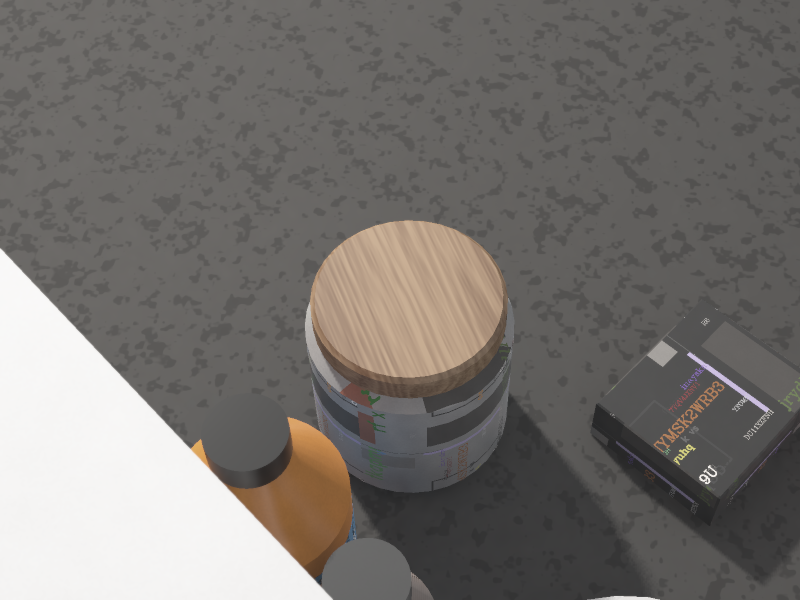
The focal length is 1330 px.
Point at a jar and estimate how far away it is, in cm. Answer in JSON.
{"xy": [410, 354], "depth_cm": 53.5}
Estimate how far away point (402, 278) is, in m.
0.556
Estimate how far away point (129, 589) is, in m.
0.244
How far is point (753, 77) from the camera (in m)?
0.748
